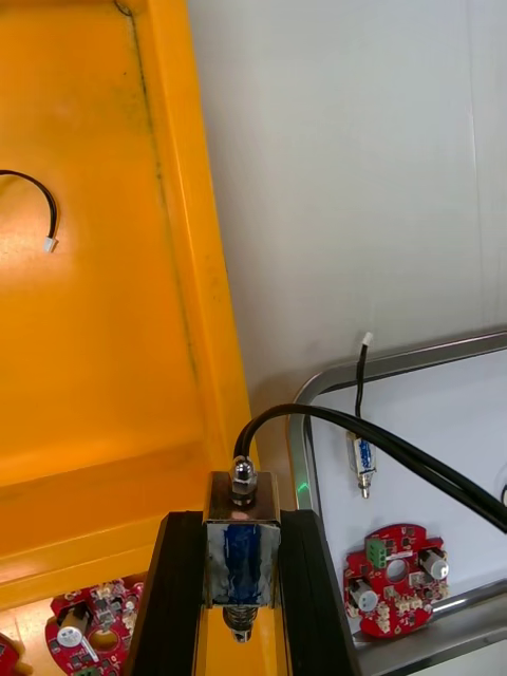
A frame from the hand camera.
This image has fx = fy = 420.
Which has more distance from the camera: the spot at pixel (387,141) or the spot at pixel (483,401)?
spot at pixel (483,401)
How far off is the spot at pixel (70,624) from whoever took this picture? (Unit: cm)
25.9
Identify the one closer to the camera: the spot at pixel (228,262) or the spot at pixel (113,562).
spot at pixel (113,562)
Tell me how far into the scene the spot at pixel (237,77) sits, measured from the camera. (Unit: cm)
25.2
